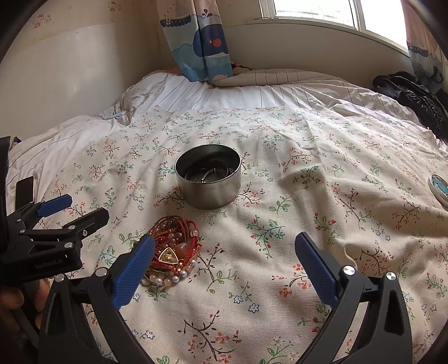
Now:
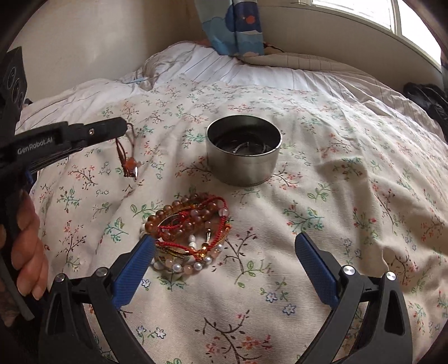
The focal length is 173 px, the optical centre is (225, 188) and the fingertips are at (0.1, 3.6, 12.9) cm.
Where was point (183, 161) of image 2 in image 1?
[160, 193]
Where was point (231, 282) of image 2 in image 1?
[203, 289]
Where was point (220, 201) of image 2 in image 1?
[191, 224]
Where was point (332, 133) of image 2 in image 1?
[293, 147]
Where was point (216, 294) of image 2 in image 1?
[192, 300]
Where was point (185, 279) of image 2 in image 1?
[166, 290]
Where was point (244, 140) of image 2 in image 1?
[211, 167]
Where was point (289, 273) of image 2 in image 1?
[252, 278]
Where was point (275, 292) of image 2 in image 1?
[241, 295]
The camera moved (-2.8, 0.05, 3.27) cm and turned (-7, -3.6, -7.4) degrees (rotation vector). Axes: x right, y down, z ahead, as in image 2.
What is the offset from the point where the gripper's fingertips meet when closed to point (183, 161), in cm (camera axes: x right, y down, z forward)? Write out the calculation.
In image 1: (160, 193)
Lens distortion: too large to triangulate
Depth ≈ 24.2 cm
Right of the camera = (x − centre x) × depth / focal length = (183 − 225) × 24.2 / 173 = -5.9 cm
Down from the camera = (y − centre y) × depth / focal length = (161 − 188) × 24.2 / 173 = -3.8 cm
Offset = (right, down, depth) − fingertips = (-5.9, -3.8, 24.2) − (0.1, 3.6, 12.9) = (-6.0, -7.4, 11.3) cm
Between the fingers? no
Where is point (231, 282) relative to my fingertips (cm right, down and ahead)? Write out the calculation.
In image 1: (203, 289)
Lens distortion: too large to triangulate
Depth ≈ 12.9 cm
Right of the camera ≈ 0.5 cm
Down from the camera ≈ 7.9 cm
Offset = (right, down, depth) − fingertips = (0.5, 7.9, 12.9) − (0.1, 3.6, 12.9) = (0.4, 4.3, 0.0) cm
Between the fingers? no
